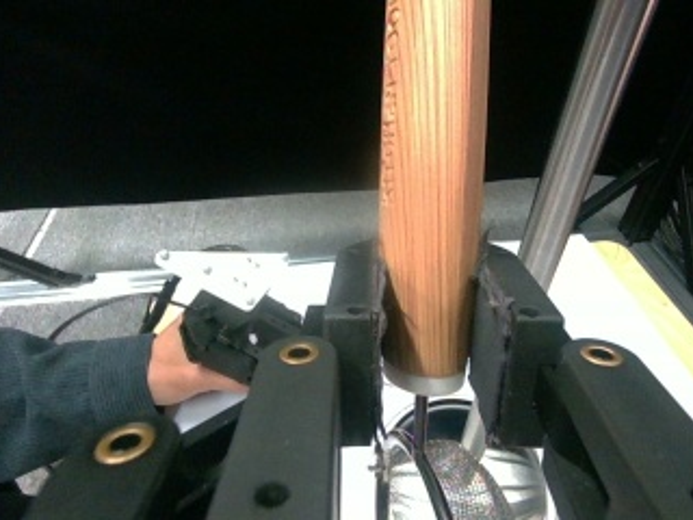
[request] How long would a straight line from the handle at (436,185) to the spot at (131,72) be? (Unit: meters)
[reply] 1.233 m
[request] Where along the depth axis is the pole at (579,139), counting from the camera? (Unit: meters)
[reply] 0.156 m
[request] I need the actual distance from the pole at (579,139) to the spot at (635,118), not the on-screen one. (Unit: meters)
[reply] 1.477 m
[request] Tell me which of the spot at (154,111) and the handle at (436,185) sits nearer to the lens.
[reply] the handle at (436,185)
